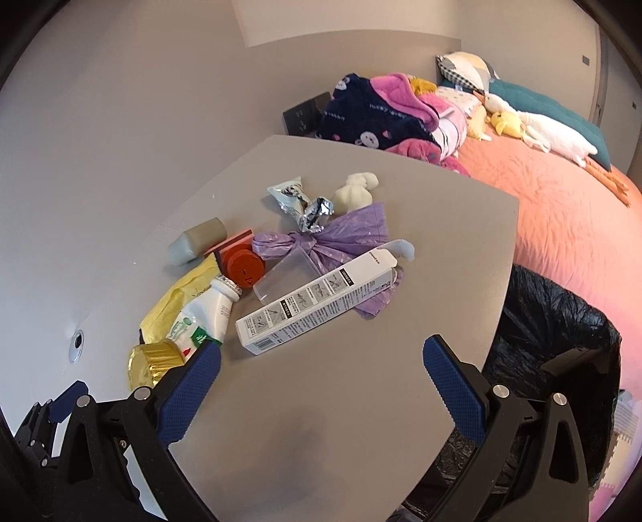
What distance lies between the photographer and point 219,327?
0.647 ft

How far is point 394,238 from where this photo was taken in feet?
0.835

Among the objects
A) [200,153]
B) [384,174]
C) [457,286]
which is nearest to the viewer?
[457,286]

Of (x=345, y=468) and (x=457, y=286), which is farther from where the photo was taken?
(x=457, y=286)

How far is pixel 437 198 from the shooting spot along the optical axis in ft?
0.913

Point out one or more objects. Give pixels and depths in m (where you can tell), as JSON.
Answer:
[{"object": "wall socket", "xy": [302, 115], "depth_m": 0.506}, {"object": "purple bag", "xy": [345, 237], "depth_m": 0.242}, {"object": "white carton", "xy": [316, 299], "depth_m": 0.199}, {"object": "clear cup", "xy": [284, 273]}, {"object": "silver wrapper", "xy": [296, 201], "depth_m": 0.287}, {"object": "black trash bag", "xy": [558, 321]}]

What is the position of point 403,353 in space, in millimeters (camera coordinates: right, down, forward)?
(67, 68, 187)

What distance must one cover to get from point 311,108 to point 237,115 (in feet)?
0.706

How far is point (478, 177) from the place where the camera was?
694mm

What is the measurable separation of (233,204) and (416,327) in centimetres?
30.1

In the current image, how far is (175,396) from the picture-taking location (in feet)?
0.210

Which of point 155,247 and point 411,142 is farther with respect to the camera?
point 411,142

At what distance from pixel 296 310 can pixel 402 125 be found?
45.0cm

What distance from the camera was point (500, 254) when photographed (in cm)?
21.8

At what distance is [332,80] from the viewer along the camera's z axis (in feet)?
1.717

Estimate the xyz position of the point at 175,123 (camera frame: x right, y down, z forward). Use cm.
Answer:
(-24.6, -24.6, 30.2)

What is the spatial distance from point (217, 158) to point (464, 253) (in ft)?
1.439

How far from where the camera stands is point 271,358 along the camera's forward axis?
204mm
